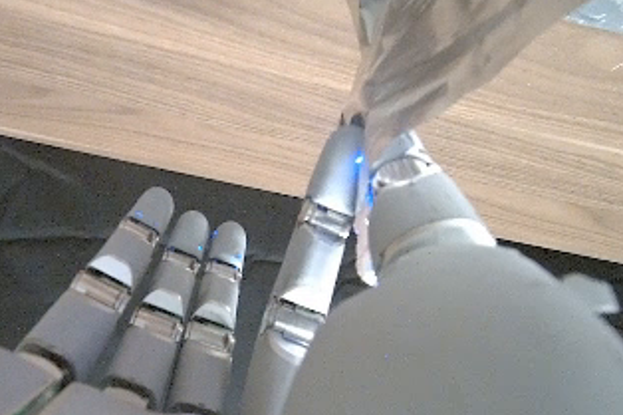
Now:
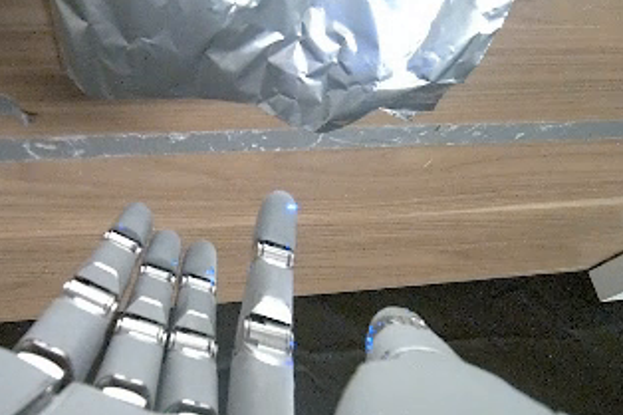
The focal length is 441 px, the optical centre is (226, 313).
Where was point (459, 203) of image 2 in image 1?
out of view
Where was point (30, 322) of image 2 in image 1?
[122, 163]
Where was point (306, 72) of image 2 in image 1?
out of view
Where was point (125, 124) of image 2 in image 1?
out of view
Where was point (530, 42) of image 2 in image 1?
out of view
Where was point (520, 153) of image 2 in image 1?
out of view
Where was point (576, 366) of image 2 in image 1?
out of view
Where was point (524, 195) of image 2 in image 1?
out of view
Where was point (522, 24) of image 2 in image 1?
out of view
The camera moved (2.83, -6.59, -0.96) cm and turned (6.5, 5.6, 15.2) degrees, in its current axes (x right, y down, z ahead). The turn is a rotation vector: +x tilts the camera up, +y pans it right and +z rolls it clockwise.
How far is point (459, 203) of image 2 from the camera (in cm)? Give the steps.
Match in image 1: out of view, so can't triangulate
Depth ≈ 39.4 cm
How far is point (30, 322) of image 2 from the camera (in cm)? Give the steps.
Match in image 1: (122, 163)
Lens distortion: small, but non-square pixels can throw off triangulation
Depth ≈ 49.0 cm
